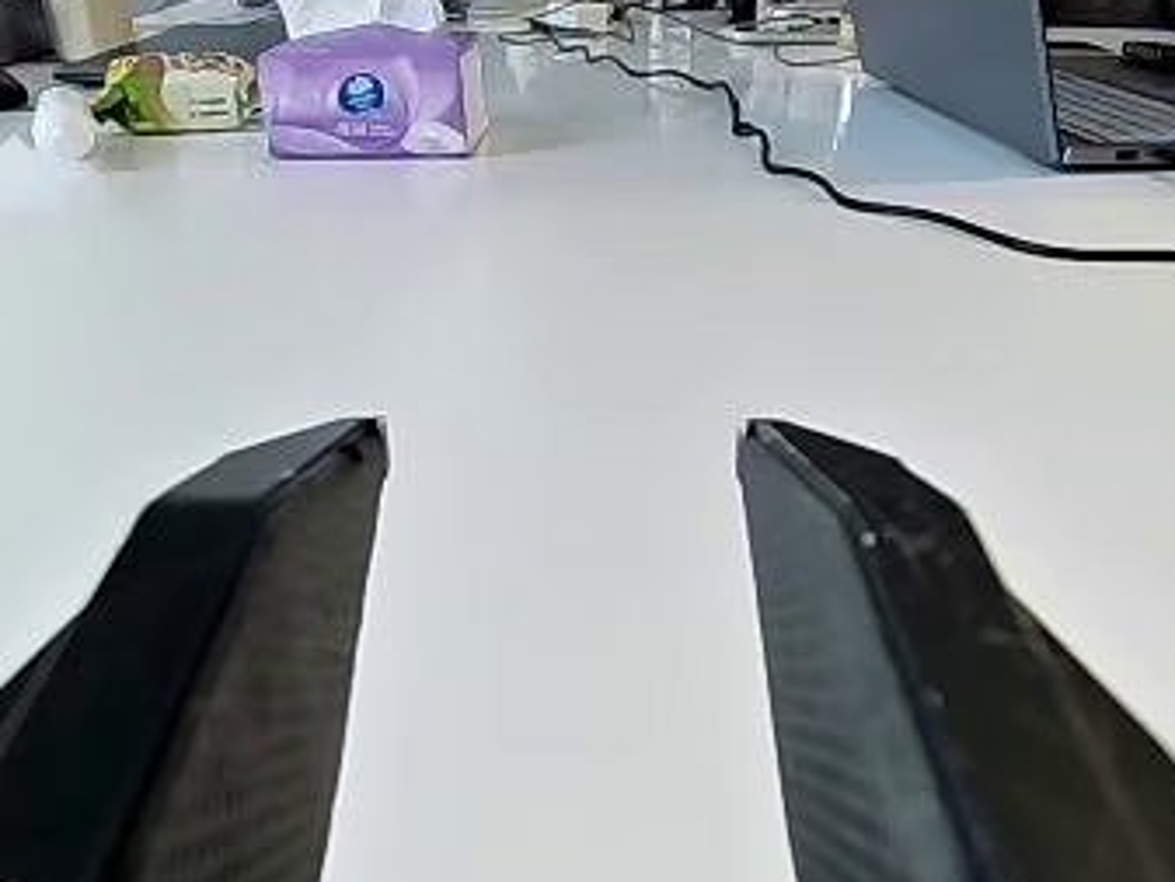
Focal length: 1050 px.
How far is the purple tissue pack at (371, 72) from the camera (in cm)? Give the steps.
Physical size ≈ 7.0 cm
Opposite edges: (371, 26), (371, 155)
Size in the image = 155 - 26 = 129 px
Depth = focal length × physical size / size in the image = 1050 × 7.0 / 129 = 57.0 cm
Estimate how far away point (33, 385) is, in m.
0.353
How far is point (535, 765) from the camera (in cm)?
19.6
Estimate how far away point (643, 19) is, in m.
1.196
